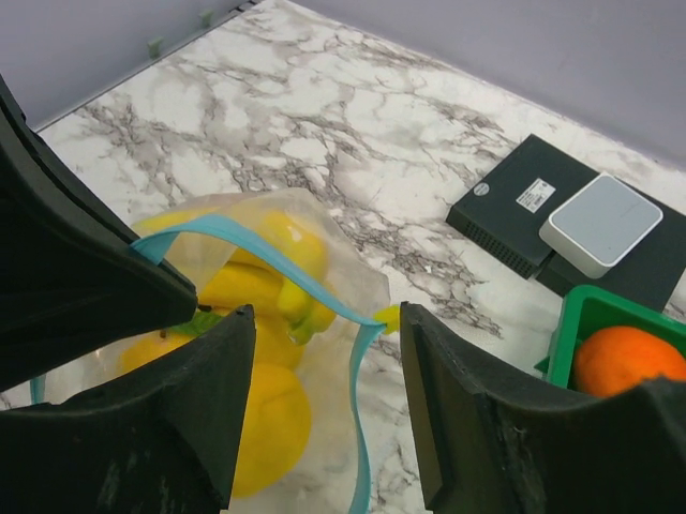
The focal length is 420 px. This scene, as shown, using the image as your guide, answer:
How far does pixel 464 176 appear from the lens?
1.561ft

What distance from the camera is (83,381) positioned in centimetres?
33.6

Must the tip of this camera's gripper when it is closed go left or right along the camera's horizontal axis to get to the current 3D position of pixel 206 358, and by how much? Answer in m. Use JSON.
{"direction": "left", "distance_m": 0.026}

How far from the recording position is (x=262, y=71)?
564 millimetres

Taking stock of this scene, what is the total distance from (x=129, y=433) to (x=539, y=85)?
0.614 m

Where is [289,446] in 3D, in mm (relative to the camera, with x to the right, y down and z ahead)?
(-33, 109, 244)

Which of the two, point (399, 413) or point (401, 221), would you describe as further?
point (401, 221)

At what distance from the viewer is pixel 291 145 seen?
49.0cm

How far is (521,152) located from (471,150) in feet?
0.192

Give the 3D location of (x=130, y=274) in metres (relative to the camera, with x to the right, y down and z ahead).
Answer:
(-0.067, 0.005, 0.129)

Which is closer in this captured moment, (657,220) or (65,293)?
(65,293)

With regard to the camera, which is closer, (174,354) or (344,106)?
(174,354)

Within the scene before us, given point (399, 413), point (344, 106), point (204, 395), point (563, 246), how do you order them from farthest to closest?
point (344, 106) > point (563, 246) > point (399, 413) > point (204, 395)

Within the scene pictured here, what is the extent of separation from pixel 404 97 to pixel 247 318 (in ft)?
1.595

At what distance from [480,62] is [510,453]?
0.616m

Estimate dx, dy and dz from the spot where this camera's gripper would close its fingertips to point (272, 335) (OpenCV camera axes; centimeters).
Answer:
(-4.4, 3.2, 13.7)

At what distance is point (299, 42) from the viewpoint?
1.986 feet

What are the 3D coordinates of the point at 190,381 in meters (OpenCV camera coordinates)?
(-0.032, 0.025, 0.085)

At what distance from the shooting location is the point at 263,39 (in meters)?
0.606

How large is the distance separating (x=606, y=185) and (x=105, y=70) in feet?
2.098

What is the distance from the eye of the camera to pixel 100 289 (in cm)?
12.6

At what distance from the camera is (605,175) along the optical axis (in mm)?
419

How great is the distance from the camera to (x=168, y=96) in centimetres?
52.9

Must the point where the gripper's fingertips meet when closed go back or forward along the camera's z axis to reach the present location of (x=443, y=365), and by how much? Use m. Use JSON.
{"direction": "back", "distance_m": 0.061}

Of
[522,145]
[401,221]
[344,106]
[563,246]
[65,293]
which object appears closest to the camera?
[65,293]

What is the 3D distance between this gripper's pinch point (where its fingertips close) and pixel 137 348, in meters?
0.166

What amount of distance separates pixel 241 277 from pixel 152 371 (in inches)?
7.24
